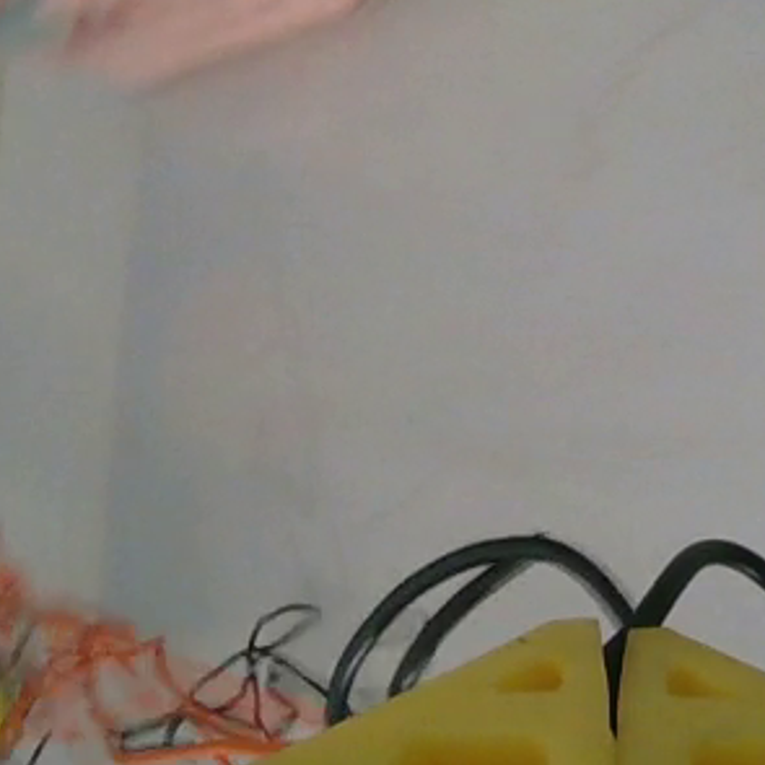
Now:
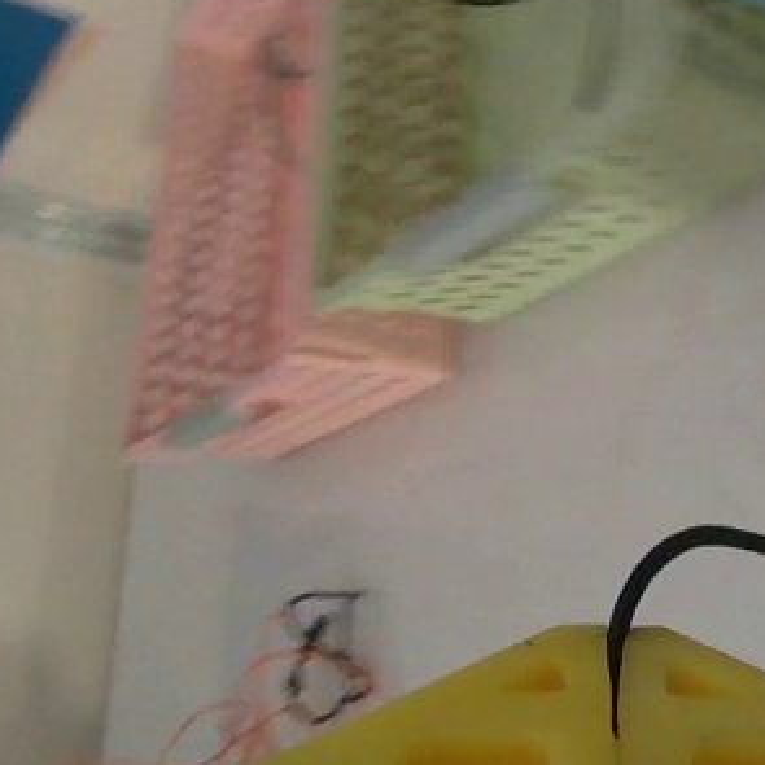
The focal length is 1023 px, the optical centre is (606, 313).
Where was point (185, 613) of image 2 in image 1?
[51, 252]
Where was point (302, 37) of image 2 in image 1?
out of view
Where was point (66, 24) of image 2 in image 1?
out of view
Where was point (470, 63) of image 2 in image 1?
out of view
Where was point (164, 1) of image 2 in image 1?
out of view
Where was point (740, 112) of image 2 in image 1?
out of view
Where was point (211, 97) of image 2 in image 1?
out of view
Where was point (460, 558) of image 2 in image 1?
[355, 255]
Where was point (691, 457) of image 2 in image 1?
[693, 176]
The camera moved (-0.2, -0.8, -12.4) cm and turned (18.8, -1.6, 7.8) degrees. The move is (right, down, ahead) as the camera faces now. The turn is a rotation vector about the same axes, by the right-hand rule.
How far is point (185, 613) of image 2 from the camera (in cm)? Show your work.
In image 1: (51, 252)
Lens distortion: small
Without the rotation = (51, 252) rotated by (-18.8, 1.6, -7.8) degrees = (83, 670)
Shift in x = 83 − 185 = -102 px
Pixels from centre = 83 − 606 = -523 px
Depth = (focal length × move right − pixels from centre × move ahead) / shift = (1023 × (-0.2) − (-523) × (-12.4)) / (-102) = (-204.6 − 6485.2) / (-102) = -6689.8 / (-102) = 65.6 cm
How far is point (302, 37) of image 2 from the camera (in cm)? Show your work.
In image 1: out of view, so can't triangulate
Depth by eye ≈ 65.4 cm
